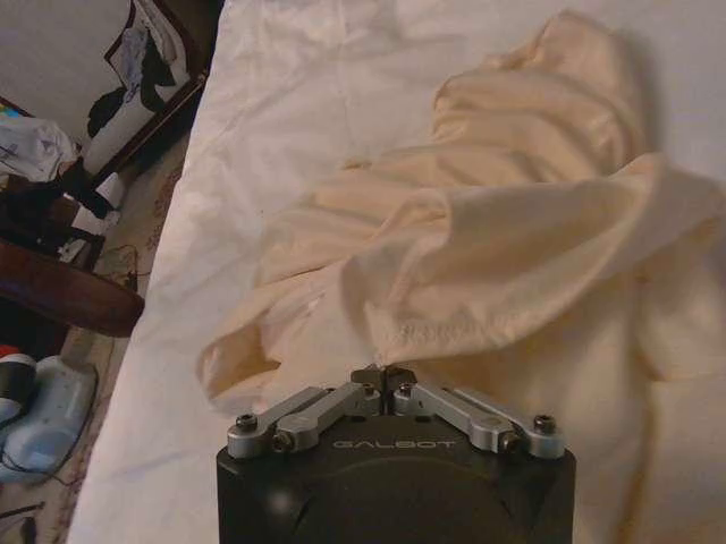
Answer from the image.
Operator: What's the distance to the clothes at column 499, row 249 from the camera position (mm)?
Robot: around 196mm
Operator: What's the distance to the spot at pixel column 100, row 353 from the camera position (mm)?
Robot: around 2398mm
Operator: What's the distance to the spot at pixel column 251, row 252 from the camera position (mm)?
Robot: around 522mm
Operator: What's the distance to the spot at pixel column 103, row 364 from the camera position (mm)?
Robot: around 2299mm
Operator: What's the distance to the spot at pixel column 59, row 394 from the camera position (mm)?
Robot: around 2050mm
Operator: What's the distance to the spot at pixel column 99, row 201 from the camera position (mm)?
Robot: around 3421mm
